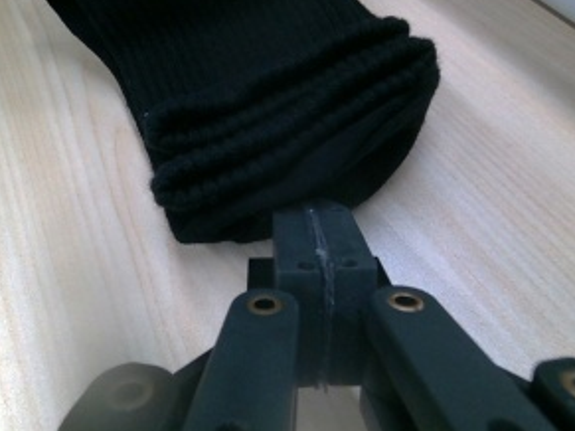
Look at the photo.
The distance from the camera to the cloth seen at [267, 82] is 10.2 centimetres.
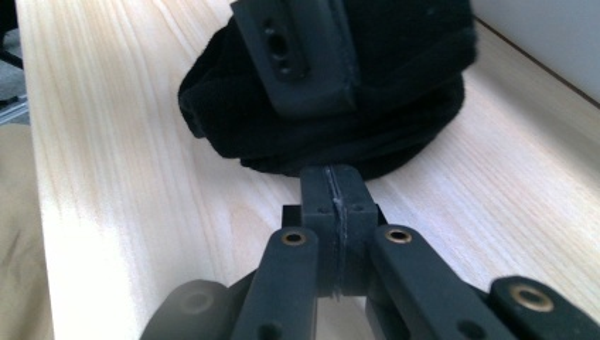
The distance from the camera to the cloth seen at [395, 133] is 9.5 centimetres.
